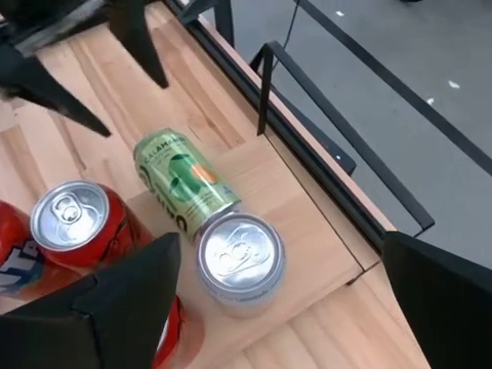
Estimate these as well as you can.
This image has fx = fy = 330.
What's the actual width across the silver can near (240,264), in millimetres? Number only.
60
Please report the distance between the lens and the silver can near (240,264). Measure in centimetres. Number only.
22.4
